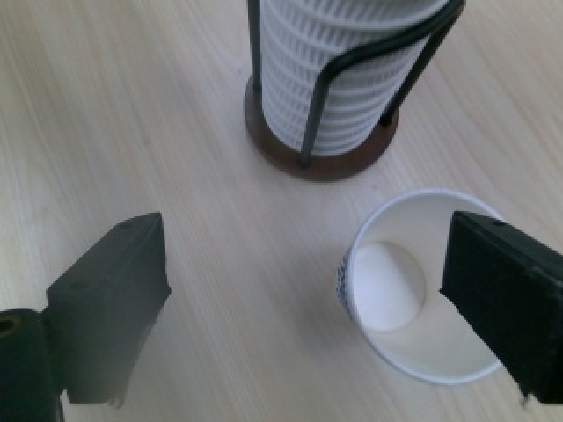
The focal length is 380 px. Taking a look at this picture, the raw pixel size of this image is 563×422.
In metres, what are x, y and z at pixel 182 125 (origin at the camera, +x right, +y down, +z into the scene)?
(-0.071, -0.061, 0.271)

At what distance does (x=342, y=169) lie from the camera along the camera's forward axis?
25.4cm

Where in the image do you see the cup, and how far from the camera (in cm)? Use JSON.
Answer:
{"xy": [416, 298], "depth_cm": 25.0}

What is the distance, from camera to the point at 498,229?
8.6 cm

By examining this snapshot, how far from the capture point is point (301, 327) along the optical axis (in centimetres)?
24.3

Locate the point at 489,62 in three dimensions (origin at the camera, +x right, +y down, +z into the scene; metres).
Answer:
(0.156, -0.111, 0.289)

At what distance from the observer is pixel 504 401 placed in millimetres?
238

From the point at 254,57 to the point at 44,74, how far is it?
16.6 cm

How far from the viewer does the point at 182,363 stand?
236mm

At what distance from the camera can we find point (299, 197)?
0.261 metres

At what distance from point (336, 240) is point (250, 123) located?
3.86 inches

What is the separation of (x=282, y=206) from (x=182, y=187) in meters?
0.070

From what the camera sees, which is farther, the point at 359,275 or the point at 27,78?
the point at 27,78

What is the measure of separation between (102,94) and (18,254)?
4.94 inches

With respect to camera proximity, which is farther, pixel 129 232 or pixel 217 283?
pixel 217 283

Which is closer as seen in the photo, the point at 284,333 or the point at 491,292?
the point at 491,292

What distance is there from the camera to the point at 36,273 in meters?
0.244

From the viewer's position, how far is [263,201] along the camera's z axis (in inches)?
10.24
